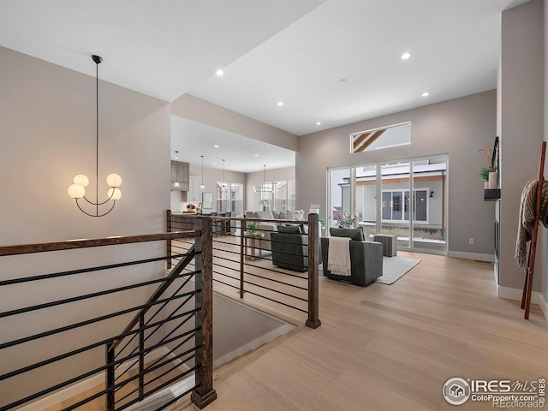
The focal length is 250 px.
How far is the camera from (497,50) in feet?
11.9

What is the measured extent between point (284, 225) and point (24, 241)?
362 centimetres

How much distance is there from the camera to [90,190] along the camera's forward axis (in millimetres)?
3252

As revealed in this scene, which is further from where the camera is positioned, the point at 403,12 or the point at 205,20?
the point at 403,12

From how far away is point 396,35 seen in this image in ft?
10.8

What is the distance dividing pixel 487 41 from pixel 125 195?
18.0ft

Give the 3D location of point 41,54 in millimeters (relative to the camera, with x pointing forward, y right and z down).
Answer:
(2781, -2583, -1679)

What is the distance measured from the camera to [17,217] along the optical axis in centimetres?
271

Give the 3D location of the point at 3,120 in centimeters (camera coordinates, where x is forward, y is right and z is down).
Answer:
(264, -285, -90)

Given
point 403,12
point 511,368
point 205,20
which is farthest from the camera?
point 403,12

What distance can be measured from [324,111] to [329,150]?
148cm

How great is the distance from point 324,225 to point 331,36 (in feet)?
16.0

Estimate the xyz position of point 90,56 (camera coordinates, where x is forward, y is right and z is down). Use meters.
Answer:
(2.79, -2.05, -1.67)

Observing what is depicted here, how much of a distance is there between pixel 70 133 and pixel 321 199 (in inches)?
230

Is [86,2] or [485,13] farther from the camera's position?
[485,13]

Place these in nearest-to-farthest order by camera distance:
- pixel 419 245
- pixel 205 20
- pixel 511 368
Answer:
pixel 511 368
pixel 205 20
pixel 419 245

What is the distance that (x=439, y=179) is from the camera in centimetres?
573

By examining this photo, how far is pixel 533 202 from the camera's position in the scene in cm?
236

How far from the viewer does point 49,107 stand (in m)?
2.93

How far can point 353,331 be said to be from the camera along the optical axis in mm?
2299

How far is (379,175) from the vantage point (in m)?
6.46

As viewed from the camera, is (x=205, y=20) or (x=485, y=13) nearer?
(x=205, y=20)

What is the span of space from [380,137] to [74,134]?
20.6ft
